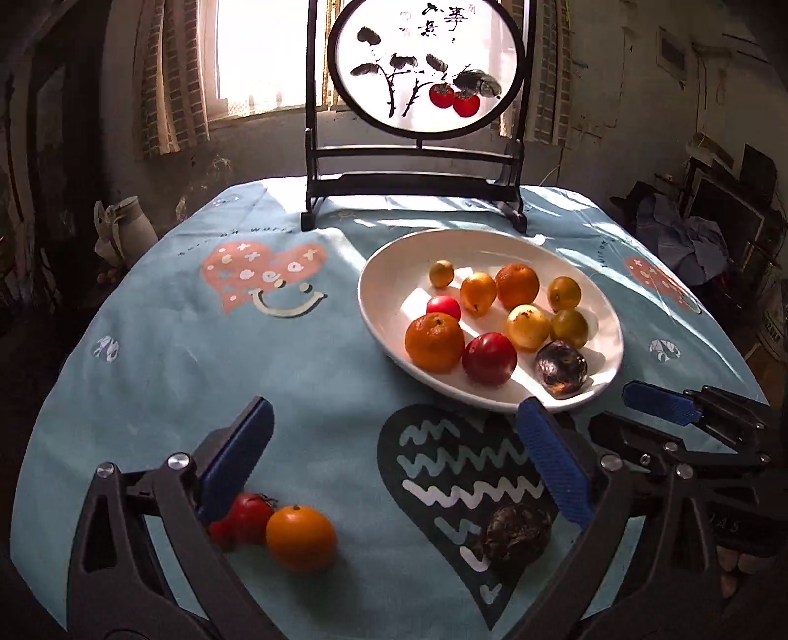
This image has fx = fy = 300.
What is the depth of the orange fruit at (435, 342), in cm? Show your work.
True span: about 4.3 cm
Endpoints: (405, 342), (464, 342)
Apparent span = 464 - 405 = 59 px
Distance = focal length * true span / apparent span = 300 * 4.3 / 59 = 21.9 cm
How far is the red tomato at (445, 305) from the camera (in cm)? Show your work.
True span: about 2.9 cm
Endpoints: (428, 301), (461, 310)
Apparent span = sqrt((461 - 428)^2 + (310 - 301)^2) = 34 px
Distance = focal length * true span / apparent span = 300 * 2.9 / 34 = 25.6 cm
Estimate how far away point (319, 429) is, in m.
0.191
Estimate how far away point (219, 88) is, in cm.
78.8
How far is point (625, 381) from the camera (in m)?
0.217
